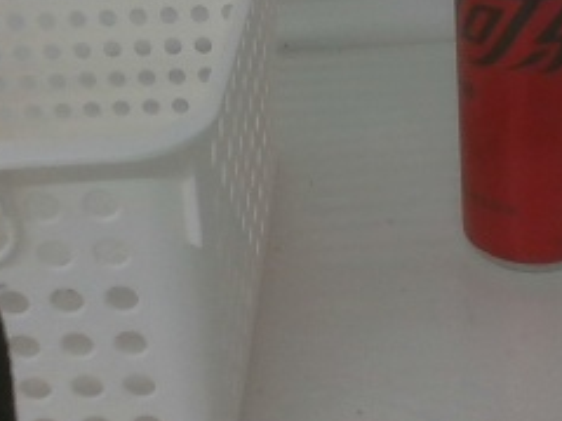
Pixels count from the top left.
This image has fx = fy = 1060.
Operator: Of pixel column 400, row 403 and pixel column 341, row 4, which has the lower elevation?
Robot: pixel column 400, row 403
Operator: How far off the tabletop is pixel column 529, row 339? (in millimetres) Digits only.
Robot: 0
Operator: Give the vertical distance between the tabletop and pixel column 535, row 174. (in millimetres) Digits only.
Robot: 52
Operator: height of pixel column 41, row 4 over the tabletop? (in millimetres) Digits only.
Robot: 85
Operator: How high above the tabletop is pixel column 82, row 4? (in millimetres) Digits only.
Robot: 84
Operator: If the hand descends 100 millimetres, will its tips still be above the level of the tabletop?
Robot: yep
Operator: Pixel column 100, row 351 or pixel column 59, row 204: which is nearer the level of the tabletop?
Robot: pixel column 100, row 351
